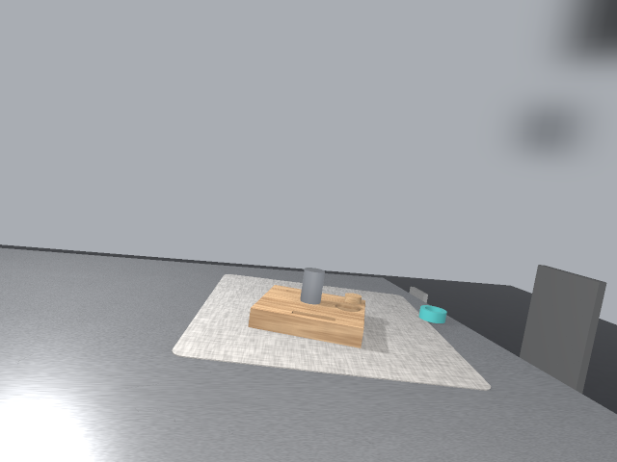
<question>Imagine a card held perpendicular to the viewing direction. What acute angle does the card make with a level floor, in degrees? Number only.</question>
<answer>84</answer>
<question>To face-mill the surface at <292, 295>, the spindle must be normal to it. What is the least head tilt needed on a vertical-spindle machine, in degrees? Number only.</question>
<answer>0</answer>
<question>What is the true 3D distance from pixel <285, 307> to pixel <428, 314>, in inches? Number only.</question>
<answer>11.3</answer>
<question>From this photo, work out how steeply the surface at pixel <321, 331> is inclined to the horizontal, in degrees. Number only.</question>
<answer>90</answer>
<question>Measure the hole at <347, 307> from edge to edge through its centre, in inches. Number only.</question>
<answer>1.6</answer>
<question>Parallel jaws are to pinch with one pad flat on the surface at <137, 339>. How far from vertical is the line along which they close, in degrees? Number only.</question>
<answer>0</answer>
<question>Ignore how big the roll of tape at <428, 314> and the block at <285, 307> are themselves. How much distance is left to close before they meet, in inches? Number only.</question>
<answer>4.6</answer>
